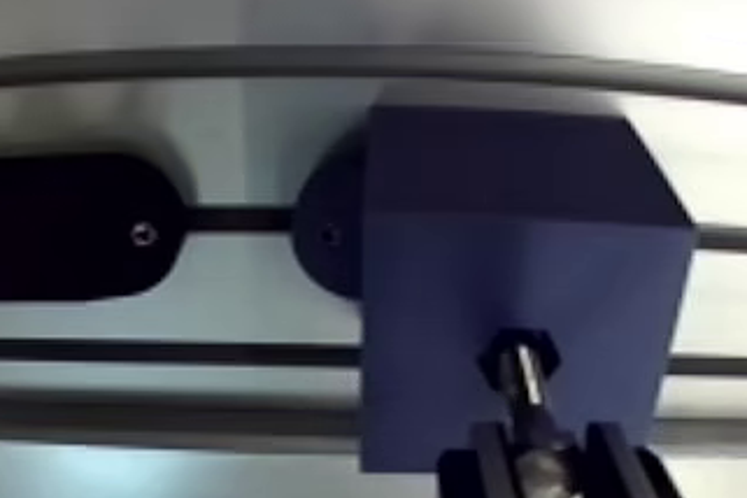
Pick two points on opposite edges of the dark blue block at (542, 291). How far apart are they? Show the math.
Real span ≈ 7.3 cm
Edges: (363, 289), (679, 293)
Span in the image = √((679 − 363)² + (293 − 289)²) = 316 px
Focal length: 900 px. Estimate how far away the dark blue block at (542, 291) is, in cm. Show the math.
Distance from the camera = focal length × real span ÷ span in the image = 900 × 7.3 ÷ 316 = 20.8 cm
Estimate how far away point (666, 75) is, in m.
0.24
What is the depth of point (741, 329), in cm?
28.7
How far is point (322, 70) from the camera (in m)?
0.24
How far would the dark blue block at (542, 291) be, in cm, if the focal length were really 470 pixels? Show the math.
Distance from the camera = focal length × real span ÷ span in the image = 470 × 7.3 ÷ 316 = 10.9 cm
